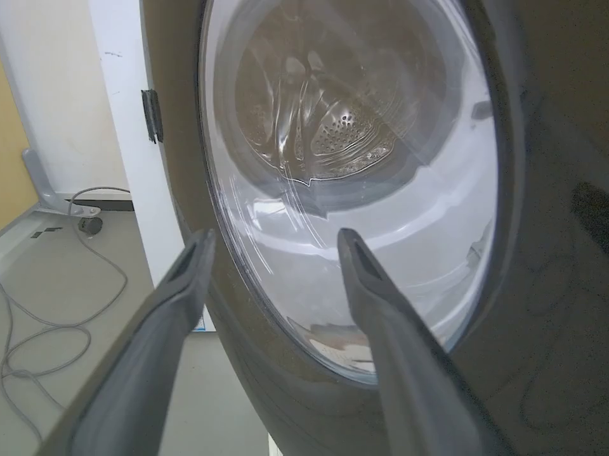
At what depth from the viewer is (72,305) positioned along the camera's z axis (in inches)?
27.37

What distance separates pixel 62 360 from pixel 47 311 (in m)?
0.164

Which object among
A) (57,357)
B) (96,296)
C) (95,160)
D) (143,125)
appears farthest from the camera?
(95,160)

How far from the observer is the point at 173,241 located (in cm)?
50.3

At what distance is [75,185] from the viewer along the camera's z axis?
3.194ft

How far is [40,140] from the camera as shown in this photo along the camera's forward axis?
2.872ft

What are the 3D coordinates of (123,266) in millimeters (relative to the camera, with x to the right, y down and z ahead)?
(-497, 107, 813)

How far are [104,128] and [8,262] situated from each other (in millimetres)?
472

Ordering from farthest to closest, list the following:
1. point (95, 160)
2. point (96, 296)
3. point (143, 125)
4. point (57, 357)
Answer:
point (95, 160) > point (96, 296) > point (57, 357) > point (143, 125)

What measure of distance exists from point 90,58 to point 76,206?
0.463 m

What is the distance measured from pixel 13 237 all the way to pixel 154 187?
75.9 cm

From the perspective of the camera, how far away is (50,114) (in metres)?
0.837

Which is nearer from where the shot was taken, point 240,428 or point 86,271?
point 240,428

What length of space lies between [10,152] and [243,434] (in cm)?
96.1

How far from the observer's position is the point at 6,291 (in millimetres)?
717

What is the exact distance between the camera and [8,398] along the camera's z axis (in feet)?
1.663

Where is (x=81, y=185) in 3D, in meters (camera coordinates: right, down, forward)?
(-0.751, -0.143, 0.976)

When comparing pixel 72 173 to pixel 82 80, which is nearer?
pixel 82 80

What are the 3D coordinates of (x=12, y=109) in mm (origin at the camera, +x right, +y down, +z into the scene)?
(-822, -334, 776)

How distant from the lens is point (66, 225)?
96.0 centimetres

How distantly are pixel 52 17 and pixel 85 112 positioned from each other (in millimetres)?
247

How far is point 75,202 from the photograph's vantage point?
3.228ft

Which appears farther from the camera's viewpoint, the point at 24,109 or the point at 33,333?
the point at 24,109
